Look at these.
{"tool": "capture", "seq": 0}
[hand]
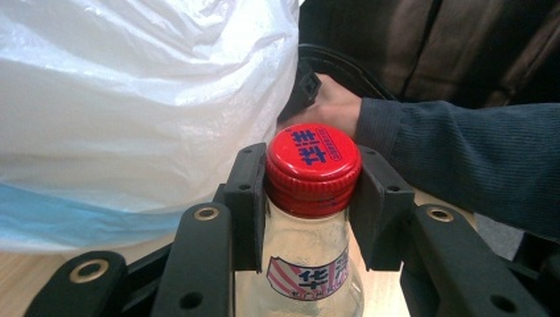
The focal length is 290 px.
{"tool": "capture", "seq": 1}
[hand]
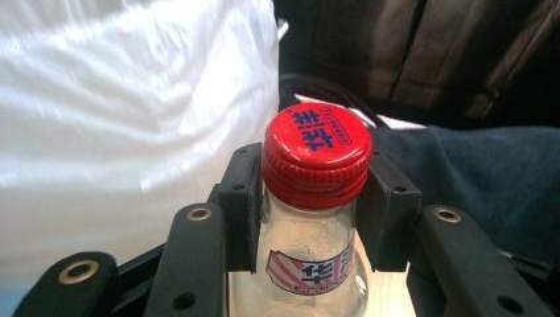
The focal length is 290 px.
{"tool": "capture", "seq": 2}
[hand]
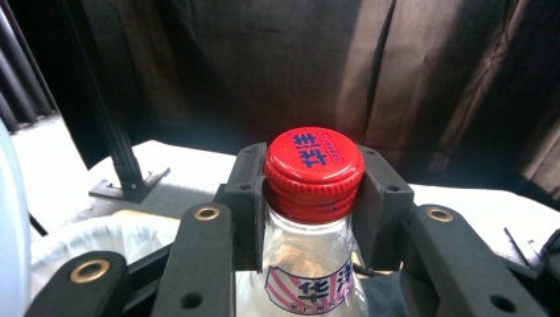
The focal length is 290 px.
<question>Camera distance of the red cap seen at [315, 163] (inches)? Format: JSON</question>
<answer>{"estimate_in": 3.4}</answer>
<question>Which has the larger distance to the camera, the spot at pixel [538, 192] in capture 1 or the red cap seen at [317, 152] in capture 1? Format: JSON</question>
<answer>{"estimate": "spot at pixel [538, 192] in capture 1"}</answer>
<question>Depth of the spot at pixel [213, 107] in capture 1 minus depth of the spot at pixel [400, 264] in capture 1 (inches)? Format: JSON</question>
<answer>{"estimate_in": 2.5}</answer>
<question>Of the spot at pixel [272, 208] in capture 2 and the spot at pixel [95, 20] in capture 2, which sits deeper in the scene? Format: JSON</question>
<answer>{"estimate": "spot at pixel [95, 20] in capture 2"}</answer>
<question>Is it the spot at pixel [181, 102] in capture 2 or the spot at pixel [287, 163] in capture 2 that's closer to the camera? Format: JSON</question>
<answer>{"estimate": "spot at pixel [287, 163] in capture 2"}</answer>
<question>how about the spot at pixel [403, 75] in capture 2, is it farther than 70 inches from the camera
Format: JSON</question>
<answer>{"estimate": false}</answer>
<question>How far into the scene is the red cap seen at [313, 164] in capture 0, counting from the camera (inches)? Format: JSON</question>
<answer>{"estimate_in": 3.4}</answer>
